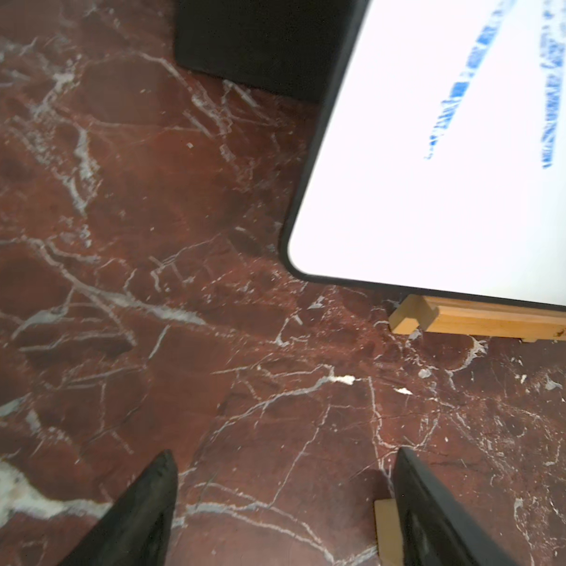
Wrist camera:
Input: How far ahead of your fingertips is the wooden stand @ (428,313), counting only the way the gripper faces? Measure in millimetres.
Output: roughly 123 mm
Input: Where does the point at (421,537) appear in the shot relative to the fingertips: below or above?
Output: below
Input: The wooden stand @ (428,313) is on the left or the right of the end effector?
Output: right
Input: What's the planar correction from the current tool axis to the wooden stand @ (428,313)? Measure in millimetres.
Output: right by 98 mm, down by 28 mm
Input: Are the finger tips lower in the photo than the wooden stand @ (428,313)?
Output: yes
